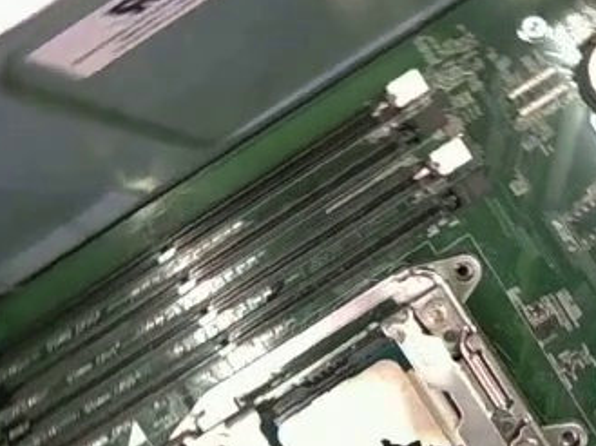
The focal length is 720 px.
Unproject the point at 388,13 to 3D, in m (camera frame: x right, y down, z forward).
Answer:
(0.022, -0.051, 0.170)

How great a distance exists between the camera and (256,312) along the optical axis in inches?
8.04

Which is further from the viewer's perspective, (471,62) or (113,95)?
(471,62)

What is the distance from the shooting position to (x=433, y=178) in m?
0.193

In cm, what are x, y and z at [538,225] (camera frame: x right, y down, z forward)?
(6.8, 0.1, 19.5)

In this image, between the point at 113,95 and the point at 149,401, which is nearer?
the point at 113,95

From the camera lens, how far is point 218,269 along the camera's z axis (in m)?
0.205

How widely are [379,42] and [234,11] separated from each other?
0.088m

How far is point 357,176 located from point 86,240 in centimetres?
7.9

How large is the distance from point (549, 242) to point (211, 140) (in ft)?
0.318

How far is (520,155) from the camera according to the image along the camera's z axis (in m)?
0.195

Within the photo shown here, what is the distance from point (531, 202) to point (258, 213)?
0.077 meters

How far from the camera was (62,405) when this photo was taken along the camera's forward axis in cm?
21.2

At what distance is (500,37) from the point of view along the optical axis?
7.64 inches

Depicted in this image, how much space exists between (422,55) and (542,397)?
0.336ft

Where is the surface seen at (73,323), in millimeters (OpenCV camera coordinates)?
(-62, 28, 210)

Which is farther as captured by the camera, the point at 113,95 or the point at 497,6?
the point at 497,6

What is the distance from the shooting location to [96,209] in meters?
0.197

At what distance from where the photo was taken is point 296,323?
0.667 ft

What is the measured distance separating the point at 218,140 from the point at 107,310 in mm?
59

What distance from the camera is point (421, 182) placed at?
0.195 meters
